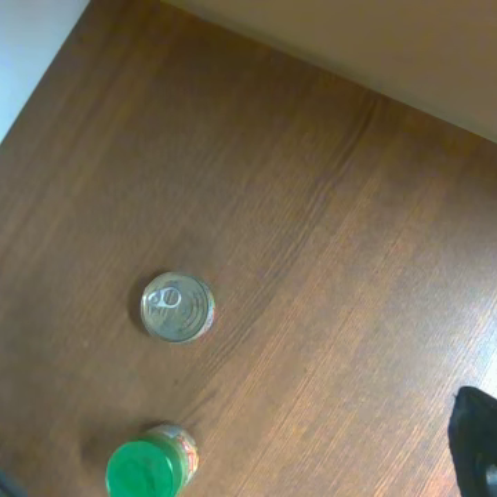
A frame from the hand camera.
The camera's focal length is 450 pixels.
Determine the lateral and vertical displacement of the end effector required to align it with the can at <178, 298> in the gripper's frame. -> 4.8 centimeters to the left, then 17.6 centimeters down.
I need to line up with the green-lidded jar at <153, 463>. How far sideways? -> 6.3 centimeters to the left.
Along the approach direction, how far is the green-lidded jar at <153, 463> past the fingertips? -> 21.0 centimeters.
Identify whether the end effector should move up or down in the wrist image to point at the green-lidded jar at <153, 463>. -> Down.
